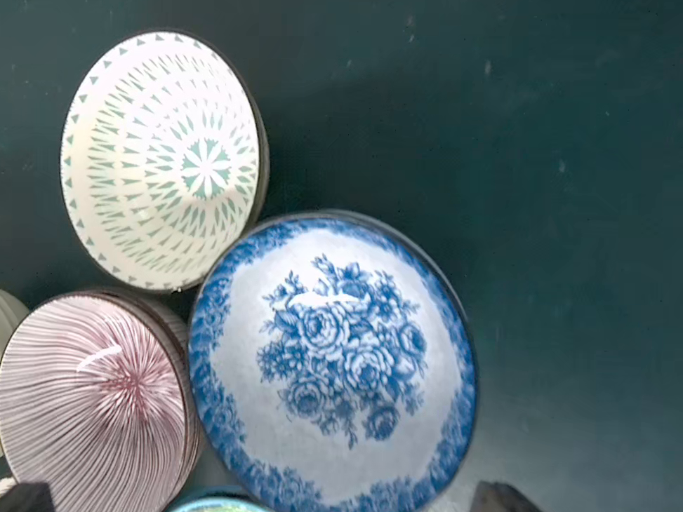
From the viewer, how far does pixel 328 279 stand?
8.67 inches

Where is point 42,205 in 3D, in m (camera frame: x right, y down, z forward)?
(-0.211, -0.033, 0.297)

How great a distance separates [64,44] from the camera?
287 mm

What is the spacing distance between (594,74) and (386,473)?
0.18 metres

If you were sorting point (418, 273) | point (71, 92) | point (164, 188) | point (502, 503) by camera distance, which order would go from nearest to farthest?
point (502, 503) → point (418, 273) → point (164, 188) → point (71, 92)

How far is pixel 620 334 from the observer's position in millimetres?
241

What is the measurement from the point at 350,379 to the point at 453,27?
0.17 metres

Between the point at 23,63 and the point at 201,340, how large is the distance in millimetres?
246

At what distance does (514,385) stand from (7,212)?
340 millimetres

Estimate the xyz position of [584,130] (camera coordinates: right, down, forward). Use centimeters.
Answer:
(10.4, -5.3, 23.8)

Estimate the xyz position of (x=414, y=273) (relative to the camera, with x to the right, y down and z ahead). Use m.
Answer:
(0.026, 0.006, 0.193)

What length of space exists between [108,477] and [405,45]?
0.27m

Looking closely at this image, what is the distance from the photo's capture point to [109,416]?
0.845ft

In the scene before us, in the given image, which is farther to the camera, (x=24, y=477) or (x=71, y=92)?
(x=71, y=92)

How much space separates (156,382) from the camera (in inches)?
9.83

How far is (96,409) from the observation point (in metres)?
0.26

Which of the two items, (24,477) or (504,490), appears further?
(24,477)

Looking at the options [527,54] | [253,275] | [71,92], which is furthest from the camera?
[71,92]

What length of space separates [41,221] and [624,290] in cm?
33.9

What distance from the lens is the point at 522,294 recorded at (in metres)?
0.25

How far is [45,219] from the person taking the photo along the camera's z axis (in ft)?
0.98

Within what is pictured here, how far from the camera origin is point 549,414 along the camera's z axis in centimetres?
24.8

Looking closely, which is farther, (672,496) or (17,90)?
(17,90)
